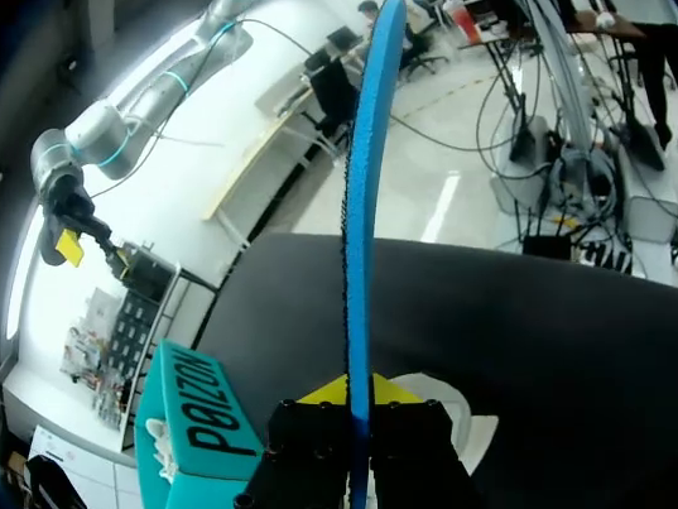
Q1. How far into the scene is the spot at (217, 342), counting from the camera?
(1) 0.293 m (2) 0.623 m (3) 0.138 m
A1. (2)

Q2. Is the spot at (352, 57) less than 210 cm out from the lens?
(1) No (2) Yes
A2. (1)

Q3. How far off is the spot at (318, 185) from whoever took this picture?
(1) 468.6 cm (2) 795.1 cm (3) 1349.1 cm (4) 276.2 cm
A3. (4)

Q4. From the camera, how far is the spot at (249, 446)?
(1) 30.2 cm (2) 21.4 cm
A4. (1)

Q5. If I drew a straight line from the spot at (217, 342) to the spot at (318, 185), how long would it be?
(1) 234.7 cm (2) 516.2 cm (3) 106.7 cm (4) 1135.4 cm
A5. (1)

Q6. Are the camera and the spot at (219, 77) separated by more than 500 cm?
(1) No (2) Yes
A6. (1)

